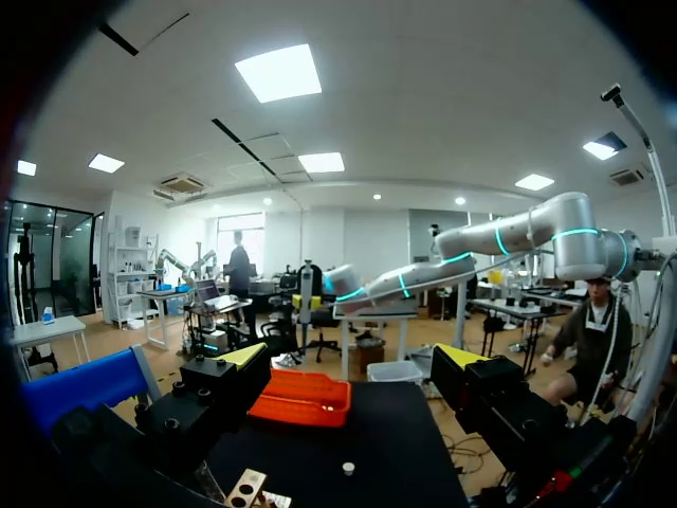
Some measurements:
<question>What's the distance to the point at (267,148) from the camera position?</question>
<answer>I'd say 2.488 metres.</answer>
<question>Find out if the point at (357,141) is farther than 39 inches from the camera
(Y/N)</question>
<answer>Y</answer>
